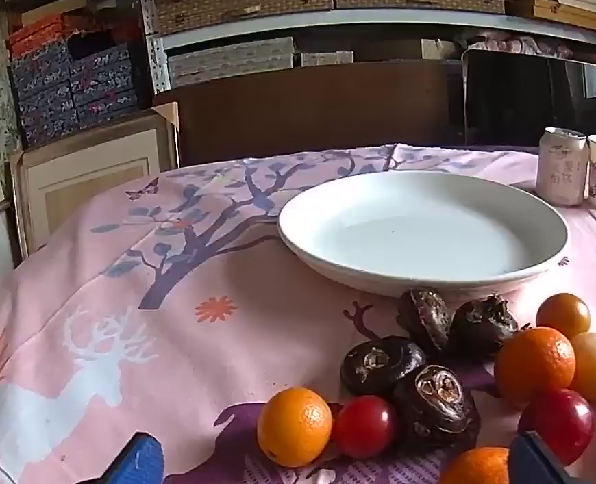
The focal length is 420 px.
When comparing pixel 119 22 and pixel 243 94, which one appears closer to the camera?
pixel 243 94

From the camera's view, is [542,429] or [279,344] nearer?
[542,429]

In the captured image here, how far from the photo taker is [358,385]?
20.9 cm

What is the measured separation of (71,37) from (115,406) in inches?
60.80

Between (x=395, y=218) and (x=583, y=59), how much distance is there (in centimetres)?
130.4

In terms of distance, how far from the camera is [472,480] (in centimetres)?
12.3

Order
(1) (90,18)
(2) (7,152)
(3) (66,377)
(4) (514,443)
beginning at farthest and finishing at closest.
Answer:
(1) (90,18), (2) (7,152), (3) (66,377), (4) (514,443)

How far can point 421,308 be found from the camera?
23.0cm

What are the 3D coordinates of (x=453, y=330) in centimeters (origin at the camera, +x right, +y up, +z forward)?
(9.1, -5.0, 23.0)

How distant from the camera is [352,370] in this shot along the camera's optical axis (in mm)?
216

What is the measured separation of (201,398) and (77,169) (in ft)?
4.131

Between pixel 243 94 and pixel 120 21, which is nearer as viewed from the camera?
pixel 243 94

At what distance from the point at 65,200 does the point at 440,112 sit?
1.219 metres

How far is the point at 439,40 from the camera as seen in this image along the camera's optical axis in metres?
1.239

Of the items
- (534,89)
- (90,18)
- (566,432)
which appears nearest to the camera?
(566,432)

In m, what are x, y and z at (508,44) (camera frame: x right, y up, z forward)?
(0.656, 0.683, 1.153)

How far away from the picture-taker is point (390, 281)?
0.846 feet

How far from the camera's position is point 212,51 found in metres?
1.230

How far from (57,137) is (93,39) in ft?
1.306

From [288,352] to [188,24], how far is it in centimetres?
120.9

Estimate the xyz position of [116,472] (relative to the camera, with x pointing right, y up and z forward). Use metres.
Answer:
(-0.044, -0.051, 0.080)

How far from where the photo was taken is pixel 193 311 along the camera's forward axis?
317 mm

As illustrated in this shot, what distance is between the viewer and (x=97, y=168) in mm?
1243
